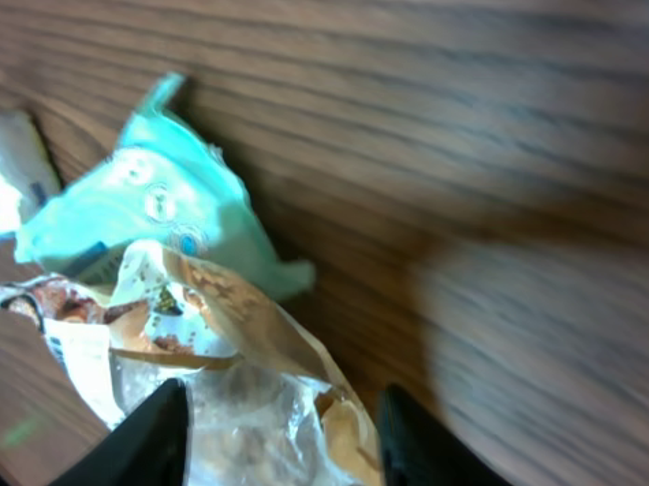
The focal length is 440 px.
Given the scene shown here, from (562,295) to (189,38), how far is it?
0.432ft

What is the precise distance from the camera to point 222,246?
0.13 meters

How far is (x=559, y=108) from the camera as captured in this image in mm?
102

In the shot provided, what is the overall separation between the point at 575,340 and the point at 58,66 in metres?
0.20

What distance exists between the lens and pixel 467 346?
0.13 metres

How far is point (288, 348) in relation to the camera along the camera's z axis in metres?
0.12

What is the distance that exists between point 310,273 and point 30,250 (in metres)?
0.11

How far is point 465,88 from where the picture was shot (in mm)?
109

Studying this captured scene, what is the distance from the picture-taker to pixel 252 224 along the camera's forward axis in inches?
5.34

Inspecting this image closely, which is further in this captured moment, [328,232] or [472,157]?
[328,232]

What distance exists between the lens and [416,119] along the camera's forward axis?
0.12m

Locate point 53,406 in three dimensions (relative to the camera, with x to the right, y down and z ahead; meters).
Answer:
(-0.176, 0.106, 0.274)

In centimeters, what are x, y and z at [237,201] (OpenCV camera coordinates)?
(-2.6, -1.3, 13.2)

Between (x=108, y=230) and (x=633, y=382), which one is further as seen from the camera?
(x=108, y=230)

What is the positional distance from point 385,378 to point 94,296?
3.68 inches

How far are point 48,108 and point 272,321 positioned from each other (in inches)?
5.70

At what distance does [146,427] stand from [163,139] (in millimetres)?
89

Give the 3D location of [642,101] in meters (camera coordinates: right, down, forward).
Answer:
(0.065, -0.029, 0.095)

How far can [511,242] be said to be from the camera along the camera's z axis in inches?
4.55

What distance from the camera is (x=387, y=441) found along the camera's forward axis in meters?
0.09

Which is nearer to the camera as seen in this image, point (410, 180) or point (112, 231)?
point (410, 180)
